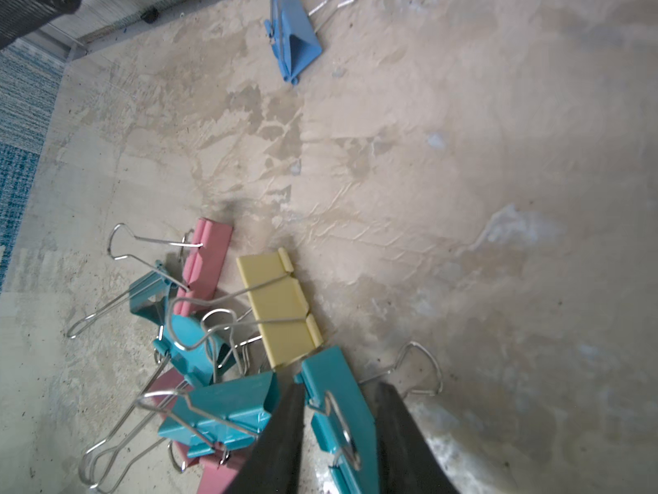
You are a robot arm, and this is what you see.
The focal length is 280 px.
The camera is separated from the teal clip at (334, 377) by 11.7 centimeters.
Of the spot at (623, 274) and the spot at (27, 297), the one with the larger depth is the spot at (27, 297).
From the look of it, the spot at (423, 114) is 12.7 centimeters from the camera.
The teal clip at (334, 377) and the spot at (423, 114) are 11.6 centimeters apart.
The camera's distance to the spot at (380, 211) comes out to 13.1 centimeters.
